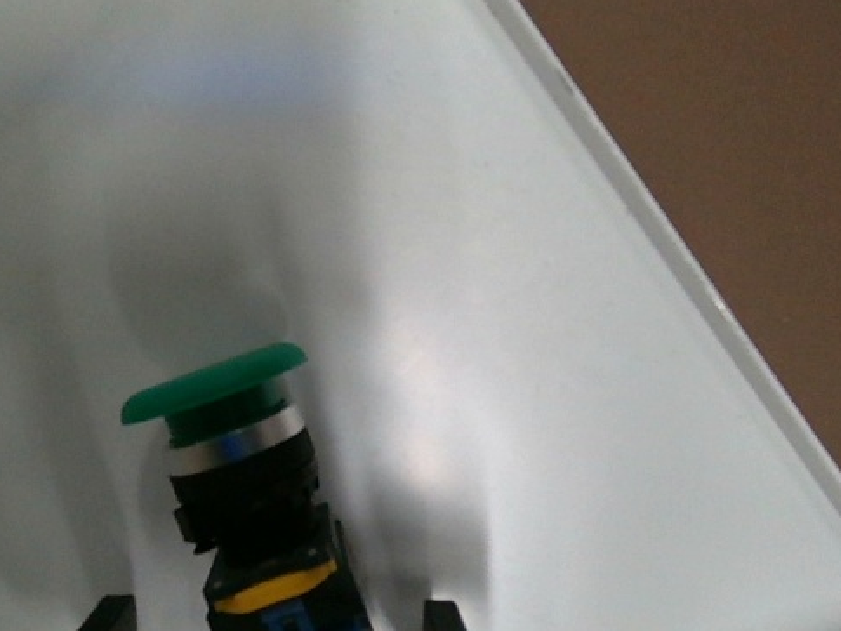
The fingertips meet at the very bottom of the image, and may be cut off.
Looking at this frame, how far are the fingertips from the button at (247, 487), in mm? ~54 mm
